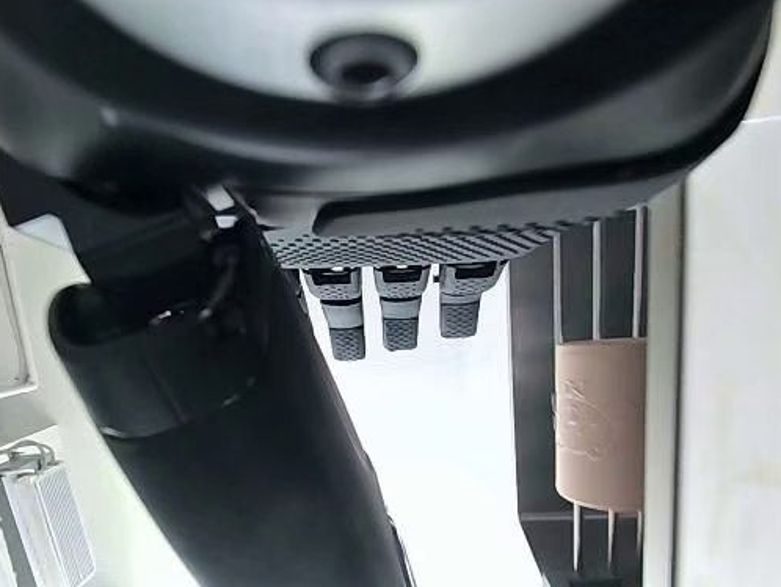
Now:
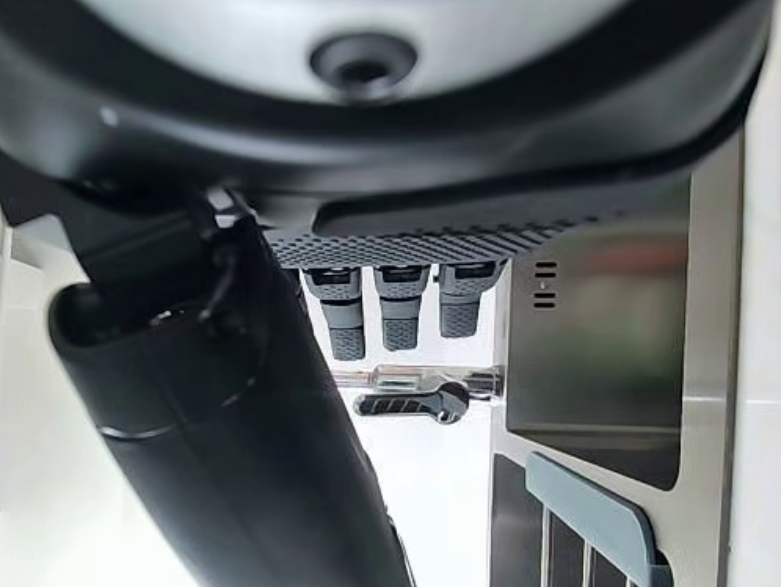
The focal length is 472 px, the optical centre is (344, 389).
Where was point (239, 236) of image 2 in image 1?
on the gripper
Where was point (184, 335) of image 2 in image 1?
on the gripper
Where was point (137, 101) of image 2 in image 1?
on the gripper
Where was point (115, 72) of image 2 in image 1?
on the gripper
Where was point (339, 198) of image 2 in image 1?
on the gripper
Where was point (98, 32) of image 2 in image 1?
on the gripper
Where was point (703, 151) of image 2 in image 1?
on the gripper
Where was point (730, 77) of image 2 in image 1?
on the gripper
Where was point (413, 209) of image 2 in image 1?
on the gripper
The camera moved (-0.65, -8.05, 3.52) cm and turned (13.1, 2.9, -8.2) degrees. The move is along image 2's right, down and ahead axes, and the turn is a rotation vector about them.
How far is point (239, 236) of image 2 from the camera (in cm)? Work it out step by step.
In image 1: it moves with the camera, so can't triangulate
Estimated depth ≈ 5.7 cm
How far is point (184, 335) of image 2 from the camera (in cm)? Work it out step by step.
In image 1: it moves with the camera, so can't triangulate
Estimated depth ≈ 5.2 cm
